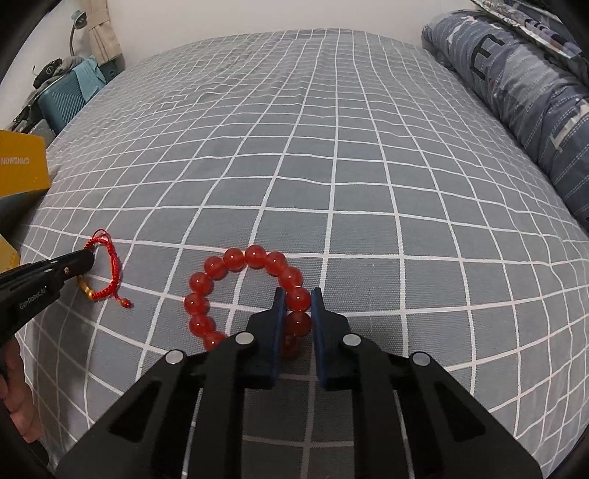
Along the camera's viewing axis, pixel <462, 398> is 0.039 m out.
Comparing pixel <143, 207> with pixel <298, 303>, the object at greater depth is pixel <143, 207>.
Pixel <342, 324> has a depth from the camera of 0.084 m.
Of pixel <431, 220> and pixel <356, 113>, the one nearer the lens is pixel <431, 220>.
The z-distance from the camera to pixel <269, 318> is 0.087 m.
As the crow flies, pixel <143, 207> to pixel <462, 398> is 0.244 m.
